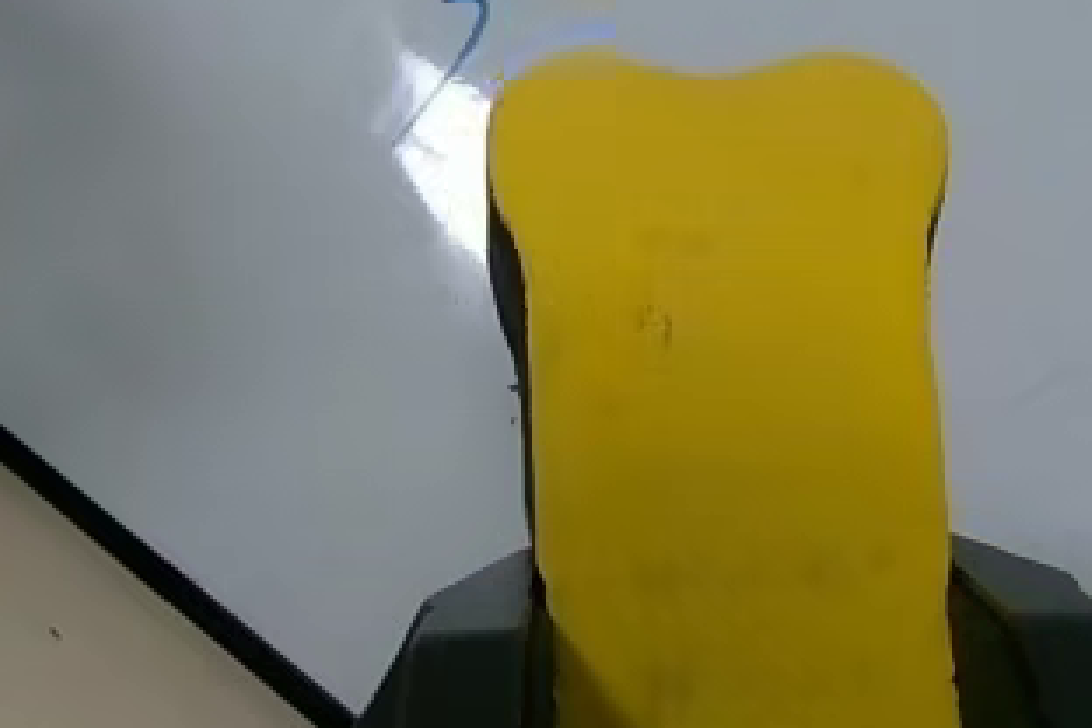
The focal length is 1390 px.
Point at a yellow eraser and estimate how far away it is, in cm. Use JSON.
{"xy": [722, 229], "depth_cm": 9.3}
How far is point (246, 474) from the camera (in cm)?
20.3
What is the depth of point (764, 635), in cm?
8.3
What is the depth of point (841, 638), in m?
0.083
